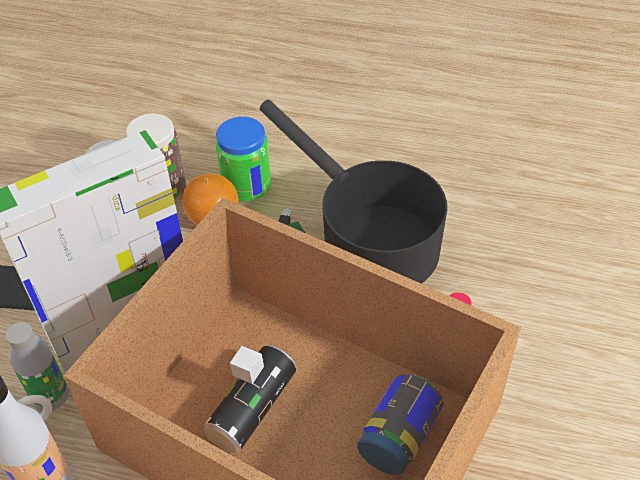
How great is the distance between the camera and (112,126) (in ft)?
4.737

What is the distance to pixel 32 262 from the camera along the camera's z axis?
0.981m

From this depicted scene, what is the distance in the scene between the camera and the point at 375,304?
1.061m

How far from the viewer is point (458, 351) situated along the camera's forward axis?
3.399ft

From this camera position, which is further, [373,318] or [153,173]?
[373,318]

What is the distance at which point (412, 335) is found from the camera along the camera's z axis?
1065 mm

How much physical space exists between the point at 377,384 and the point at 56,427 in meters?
0.405

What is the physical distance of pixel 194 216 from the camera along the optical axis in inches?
49.29

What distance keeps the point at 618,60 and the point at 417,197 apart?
523 millimetres

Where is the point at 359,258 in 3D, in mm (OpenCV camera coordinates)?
(47, 22, 1032)

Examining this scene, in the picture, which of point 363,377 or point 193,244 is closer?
point 193,244

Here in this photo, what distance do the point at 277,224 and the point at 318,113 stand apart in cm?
43.2

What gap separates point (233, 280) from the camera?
3.913 ft

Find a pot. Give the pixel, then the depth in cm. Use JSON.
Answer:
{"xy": [377, 207], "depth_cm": 130.8}

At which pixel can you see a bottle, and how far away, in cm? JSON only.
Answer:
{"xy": [36, 365], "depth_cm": 102.9}

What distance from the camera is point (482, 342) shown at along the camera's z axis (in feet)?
3.274

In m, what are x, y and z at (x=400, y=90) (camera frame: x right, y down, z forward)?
(0.137, -0.254, 1.486)

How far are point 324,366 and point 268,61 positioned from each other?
0.640 metres

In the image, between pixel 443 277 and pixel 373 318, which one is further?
pixel 443 277
